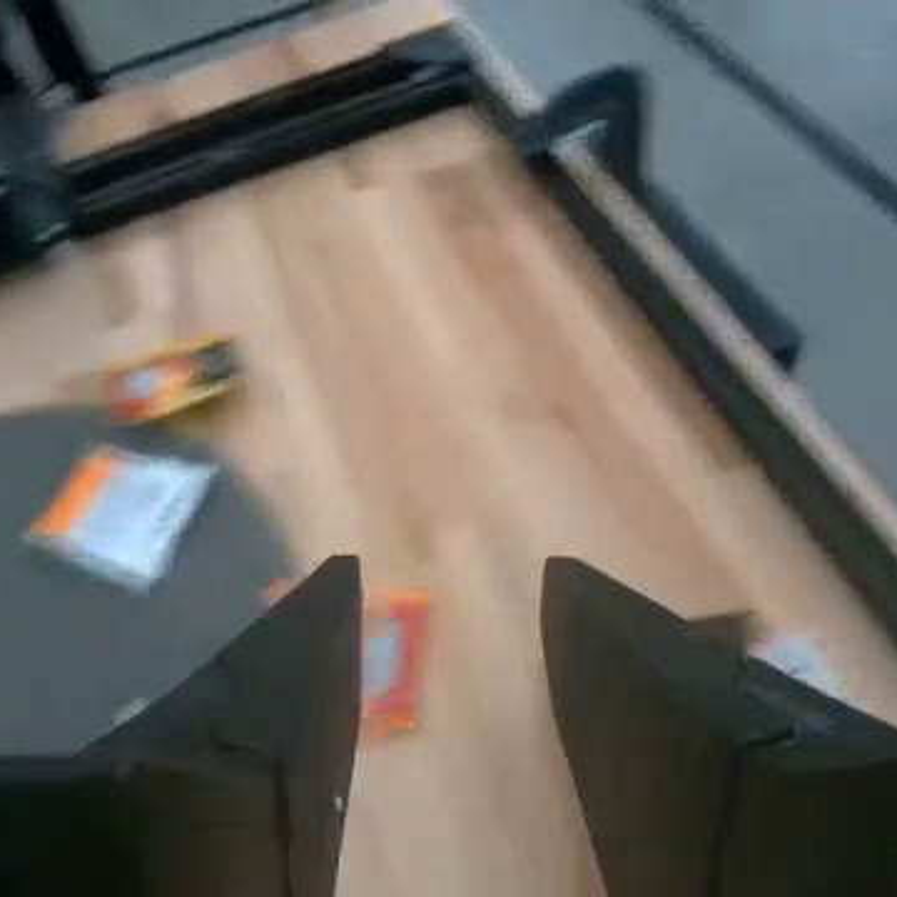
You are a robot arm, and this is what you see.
[INFO] L/R offset from the fingertips to the grey disc at 80,646: 154 mm to the left
[INFO] approach-axis distance from the gripper tips to the grey disc at 80,646: 231 mm
[INFO] gripper line to the grey disc at 80,646, vertical (wrist cam): 166 mm down
